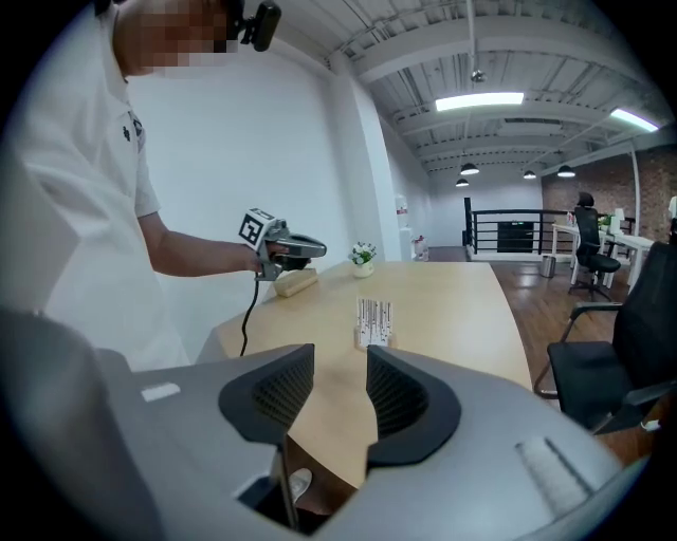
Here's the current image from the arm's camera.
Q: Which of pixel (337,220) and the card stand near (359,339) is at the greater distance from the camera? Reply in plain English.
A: Out of pixel (337,220) and the card stand near (359,339), the one further from the camera is pixel (337,220).
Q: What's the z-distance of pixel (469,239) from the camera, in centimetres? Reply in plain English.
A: Looking through the camera, pixel (469,239) is about 318.5 centimetres away.
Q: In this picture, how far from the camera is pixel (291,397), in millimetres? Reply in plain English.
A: In this image, the depth of pixel (291,397) is roughly 78 millimetres.
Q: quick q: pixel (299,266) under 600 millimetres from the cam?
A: yes
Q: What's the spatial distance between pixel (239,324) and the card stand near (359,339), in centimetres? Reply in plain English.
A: Taking depth into account, pixel (239,324) and the card stand near (359,339) are 50.1 centimetres apart.
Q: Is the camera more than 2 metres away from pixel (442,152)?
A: yes
